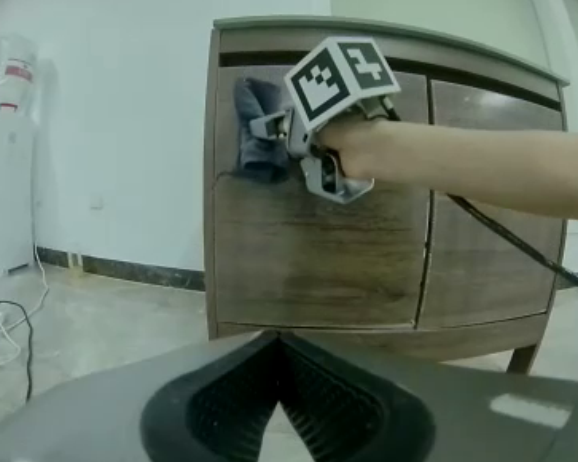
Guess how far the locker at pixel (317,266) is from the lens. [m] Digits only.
0.385
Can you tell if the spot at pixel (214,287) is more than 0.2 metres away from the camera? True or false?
true
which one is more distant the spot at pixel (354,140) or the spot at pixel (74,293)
spot at pixel (74,293)
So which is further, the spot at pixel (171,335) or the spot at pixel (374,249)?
spot at pixel (171,335)
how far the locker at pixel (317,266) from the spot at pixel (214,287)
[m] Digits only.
0.177
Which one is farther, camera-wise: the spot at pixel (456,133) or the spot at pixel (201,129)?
spot at pixel (201,129)
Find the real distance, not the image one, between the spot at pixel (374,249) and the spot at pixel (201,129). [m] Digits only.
0.792
